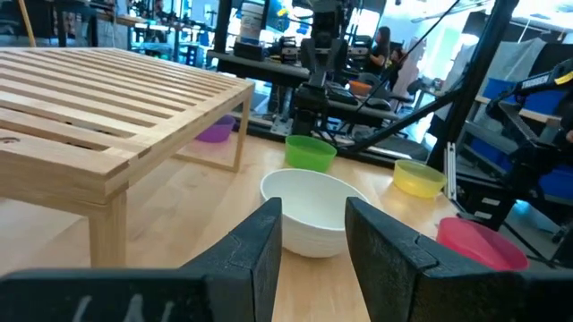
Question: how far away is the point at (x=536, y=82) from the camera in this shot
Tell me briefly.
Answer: Estimated at 66.7 centimetres.

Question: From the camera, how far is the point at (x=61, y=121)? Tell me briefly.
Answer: 19.2 centimetres, roughly.

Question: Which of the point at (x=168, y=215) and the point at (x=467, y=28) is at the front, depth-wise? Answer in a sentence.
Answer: The point at (x=168, y=215) is closer.

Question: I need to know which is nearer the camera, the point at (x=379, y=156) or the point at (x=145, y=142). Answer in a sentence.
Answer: It looks like the point at (x=145, y=142) is nearer.

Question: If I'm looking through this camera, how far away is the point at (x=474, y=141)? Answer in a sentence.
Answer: It's 294.7 centimetres away.

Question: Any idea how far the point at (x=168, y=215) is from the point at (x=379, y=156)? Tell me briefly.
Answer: Somewhere around 59.4 centimetres.

